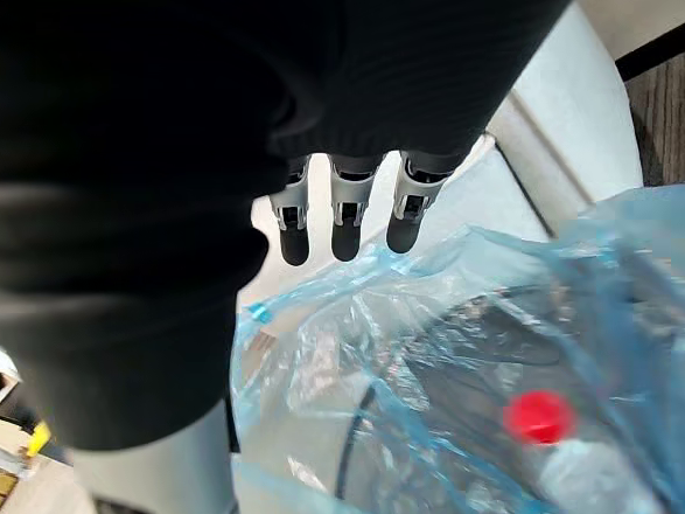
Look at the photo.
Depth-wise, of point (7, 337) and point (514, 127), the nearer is point (7, 337).
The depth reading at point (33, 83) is 3.6 centimeters.
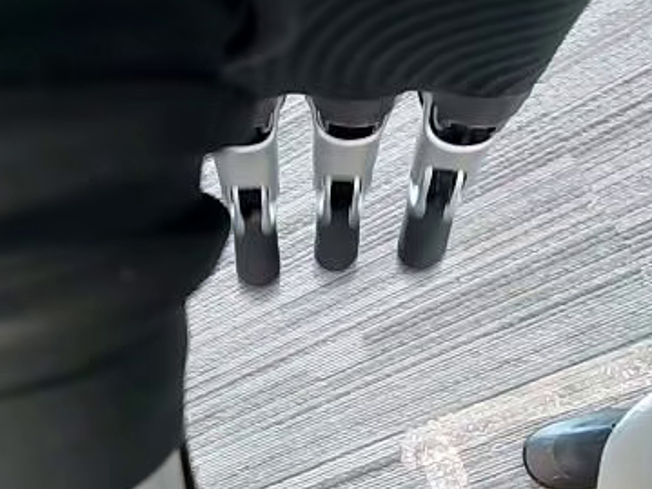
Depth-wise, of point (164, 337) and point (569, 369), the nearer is point (164, 337).
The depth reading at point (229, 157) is 12.4 centimeters.
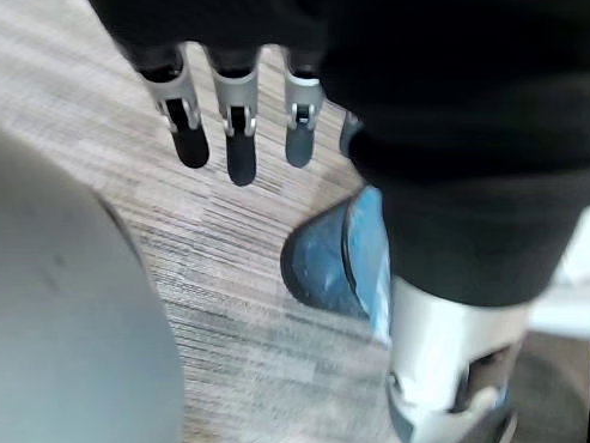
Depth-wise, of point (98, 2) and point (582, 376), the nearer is point (98, 2).
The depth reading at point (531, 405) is 86.1 centimeters.
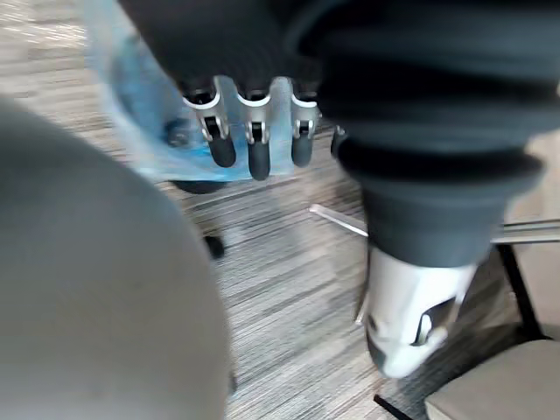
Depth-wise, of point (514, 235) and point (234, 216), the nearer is point (514, 235).
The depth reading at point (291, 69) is 7.2 centimeters.
